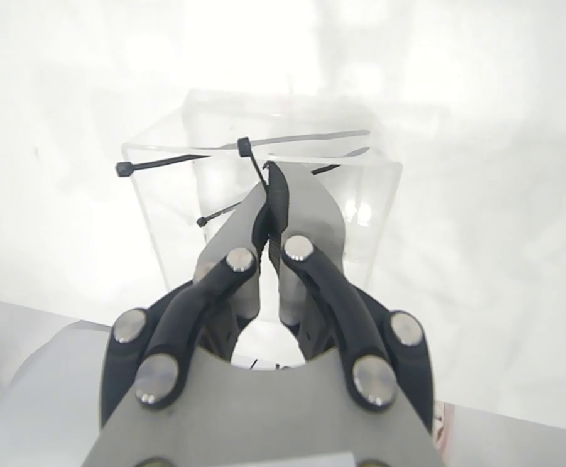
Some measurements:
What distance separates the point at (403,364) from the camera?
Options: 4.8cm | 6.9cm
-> 6.9cm
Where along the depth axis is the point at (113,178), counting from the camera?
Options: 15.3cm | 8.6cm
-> 15.3cm
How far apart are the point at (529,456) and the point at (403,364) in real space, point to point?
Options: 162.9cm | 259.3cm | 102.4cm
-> 259.3cm
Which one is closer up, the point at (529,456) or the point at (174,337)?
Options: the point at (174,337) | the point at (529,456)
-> the point at (174,337)
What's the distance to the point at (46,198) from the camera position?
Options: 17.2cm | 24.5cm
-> 17.2cm
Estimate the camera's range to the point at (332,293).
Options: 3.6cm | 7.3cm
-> 7.3cm
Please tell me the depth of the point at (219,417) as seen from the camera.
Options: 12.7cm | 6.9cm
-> 6.9cm
